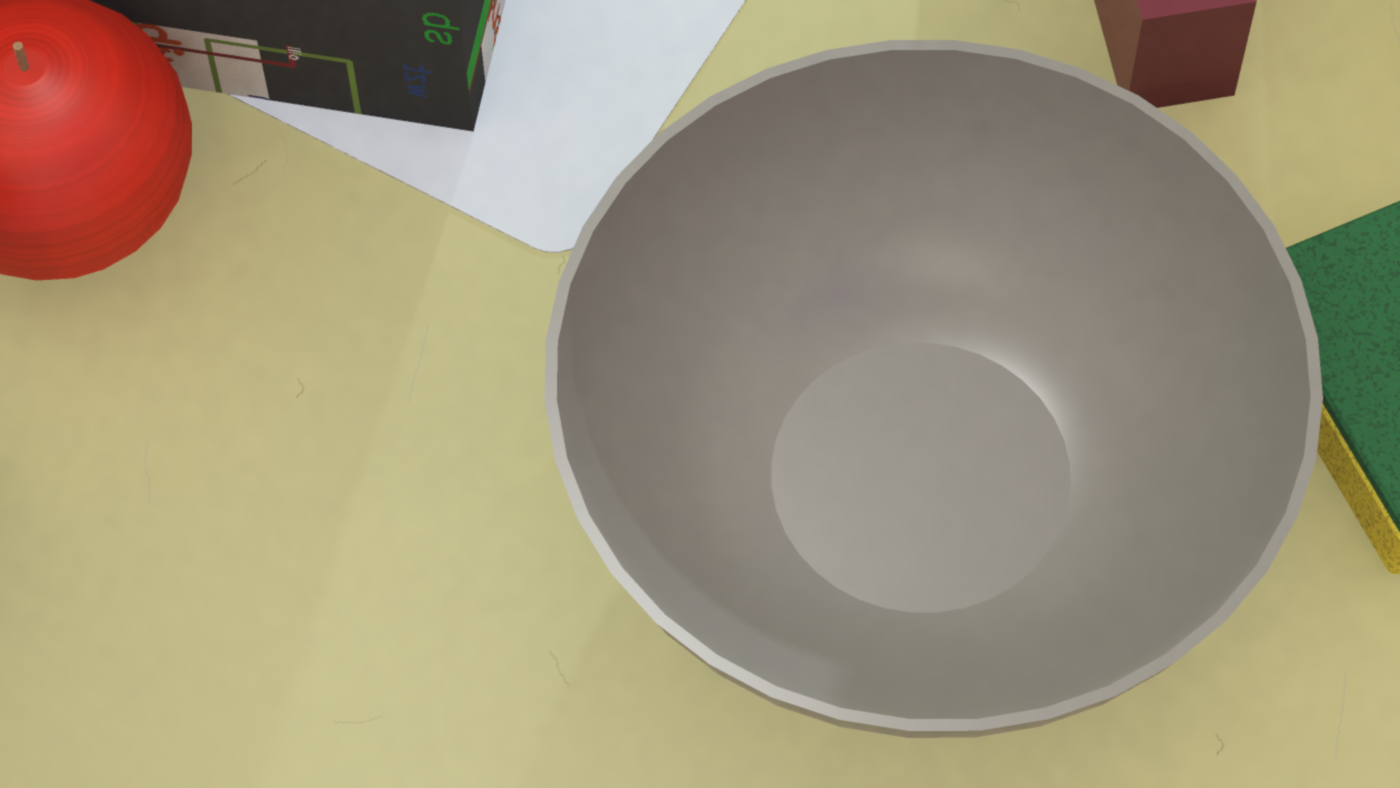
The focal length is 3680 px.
- Distance of pixel (x=1083, y=744) from the lens (cm)? Return JSON.
- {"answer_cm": 92.7}
- Distance of the bowl seen at (x=933, y=387) from the lens (cm)? Return JSON.
- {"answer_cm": 96.8}
- Distance of pixel (x=949, y=670) from the lens (cm)? Return JSON.
- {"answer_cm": 92.4}
- Distance of pixel (x=949, y=327) from the lens (cm)? Return JSON.
- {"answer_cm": 97.5}
- Distance of pixel (x=605, y=1) from the lens (cm)? Return JSON.
- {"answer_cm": 102.7}
